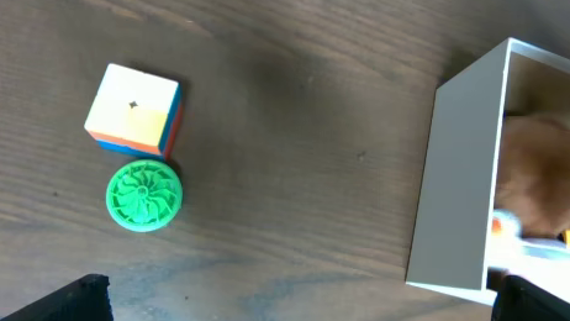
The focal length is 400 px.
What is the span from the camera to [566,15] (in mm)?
443

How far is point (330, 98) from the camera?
1.185 ft

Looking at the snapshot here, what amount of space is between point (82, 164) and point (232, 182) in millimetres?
114

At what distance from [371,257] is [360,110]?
130mm

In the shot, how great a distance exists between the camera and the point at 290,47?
0.365 metres

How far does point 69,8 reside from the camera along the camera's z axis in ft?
1.099

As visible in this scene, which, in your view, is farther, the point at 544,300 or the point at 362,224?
the point at 362,224

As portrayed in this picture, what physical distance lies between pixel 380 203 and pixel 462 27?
0.212 m

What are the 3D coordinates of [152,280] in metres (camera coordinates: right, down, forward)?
(-0.098, 0.089, 0.300)

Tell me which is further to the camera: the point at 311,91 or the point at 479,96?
the point at 311,91

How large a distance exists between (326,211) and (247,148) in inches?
3.33

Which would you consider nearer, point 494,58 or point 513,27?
point 494,58

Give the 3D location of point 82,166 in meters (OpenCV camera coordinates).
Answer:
(-0.154, 0.004, 0.309)

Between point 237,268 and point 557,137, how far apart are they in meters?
0.266

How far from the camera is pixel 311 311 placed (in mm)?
316

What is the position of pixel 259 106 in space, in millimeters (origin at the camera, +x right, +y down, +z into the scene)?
(-21, -46, 347)

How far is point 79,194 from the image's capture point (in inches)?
11.95

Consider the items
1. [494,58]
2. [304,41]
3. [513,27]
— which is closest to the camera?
[494,58]

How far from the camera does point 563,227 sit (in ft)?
0.999

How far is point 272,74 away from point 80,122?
6.30 inches

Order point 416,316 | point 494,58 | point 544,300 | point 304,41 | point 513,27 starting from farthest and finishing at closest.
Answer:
point 513,27, point 304,41, point 416,316, point 494,58, point 544,300

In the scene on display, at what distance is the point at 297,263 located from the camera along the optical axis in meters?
0.323

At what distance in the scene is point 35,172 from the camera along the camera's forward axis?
0.301 meters
